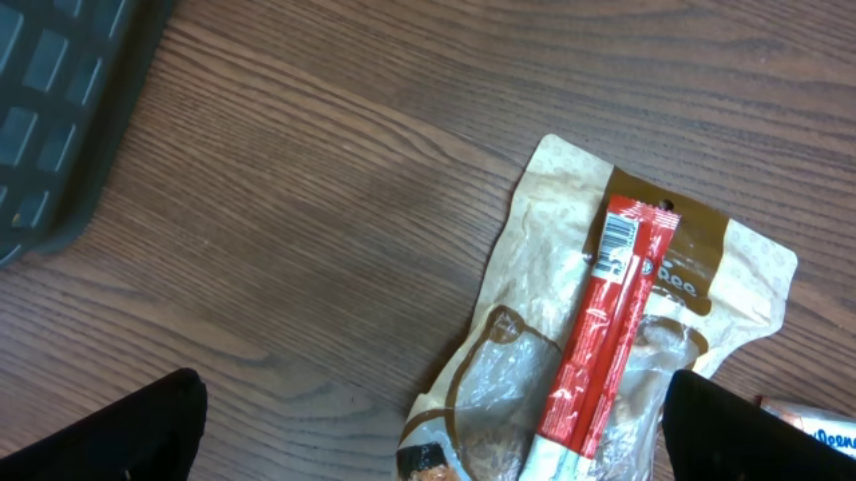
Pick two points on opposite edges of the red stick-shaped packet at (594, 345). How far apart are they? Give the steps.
Physical size ≈ 2.8 cm
Opposite edges: (570, 337), (628, 356)
Size in the image = √((628 − 570)² + (356 − 337)²) = 61 px
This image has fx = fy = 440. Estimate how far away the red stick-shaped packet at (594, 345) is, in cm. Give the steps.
Distance = focal length × physical size / size in the image = 440 × 2.8 / 61 = 20.2 cm
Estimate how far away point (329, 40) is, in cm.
26.0
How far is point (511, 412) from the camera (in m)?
0.229
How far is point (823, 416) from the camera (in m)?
0.220
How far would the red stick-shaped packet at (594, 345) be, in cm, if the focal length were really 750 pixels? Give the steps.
Distance = focal length × physical size / size in the image = 750 × 2.8 / 61 = 34.4 cm
